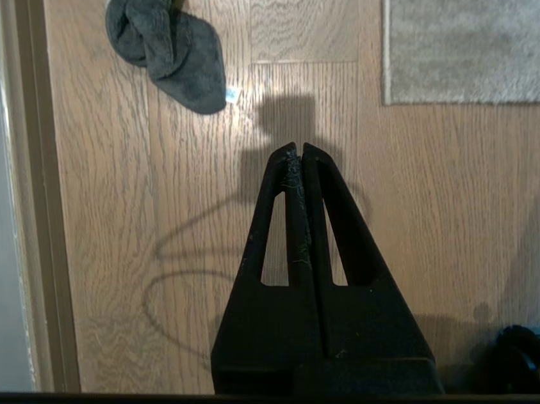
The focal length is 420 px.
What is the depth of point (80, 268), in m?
0.547
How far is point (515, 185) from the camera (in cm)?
52.5
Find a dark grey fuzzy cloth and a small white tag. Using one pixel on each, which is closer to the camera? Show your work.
Dark grey fuzzy cloth: pixel (162, 38), depth: about 42.9 cm
Small white tag: pixel (233, 93), depth: about 50.7 cm
Comparison: 42.9 < 50.7
Answer: dark grey fuzzy cloth
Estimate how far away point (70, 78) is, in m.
0.505
